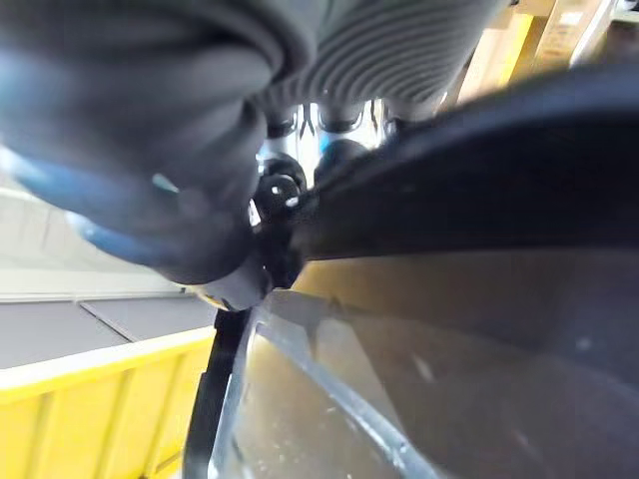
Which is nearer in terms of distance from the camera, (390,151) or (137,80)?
(137,80)

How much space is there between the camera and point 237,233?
0.198 feet

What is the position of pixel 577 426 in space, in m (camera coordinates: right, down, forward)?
(0.041, 0.027, 0.046)

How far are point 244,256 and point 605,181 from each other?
0.068m

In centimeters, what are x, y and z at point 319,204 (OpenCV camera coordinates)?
(0.2, -1.1, 6.9)

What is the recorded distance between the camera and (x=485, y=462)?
2.54 inches

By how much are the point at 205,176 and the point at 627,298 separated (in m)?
0.066

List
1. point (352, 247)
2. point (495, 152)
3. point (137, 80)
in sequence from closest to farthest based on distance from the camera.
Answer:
point (137, 80) < point (495, 152) < point (352, 247)

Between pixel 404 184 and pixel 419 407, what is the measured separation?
0.053 m

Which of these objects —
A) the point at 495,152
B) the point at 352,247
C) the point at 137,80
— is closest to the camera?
the point at 137,80

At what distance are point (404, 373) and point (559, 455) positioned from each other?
29 mm

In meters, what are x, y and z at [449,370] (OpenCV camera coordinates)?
(0.028, 0.024, 0.061)

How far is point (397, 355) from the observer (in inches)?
2.71

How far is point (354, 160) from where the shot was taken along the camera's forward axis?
6.3 centimetres

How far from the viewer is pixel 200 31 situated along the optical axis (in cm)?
2.9

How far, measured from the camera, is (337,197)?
0.066 metres

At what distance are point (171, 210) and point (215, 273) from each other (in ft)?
0.082

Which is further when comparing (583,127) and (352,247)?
(352,247)

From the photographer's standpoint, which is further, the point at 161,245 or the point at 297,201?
the point at 297,201

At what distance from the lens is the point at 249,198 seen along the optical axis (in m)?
0.056

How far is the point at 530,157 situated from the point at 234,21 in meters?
0.048

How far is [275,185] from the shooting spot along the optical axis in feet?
0.308

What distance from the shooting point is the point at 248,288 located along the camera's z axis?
0.269ft
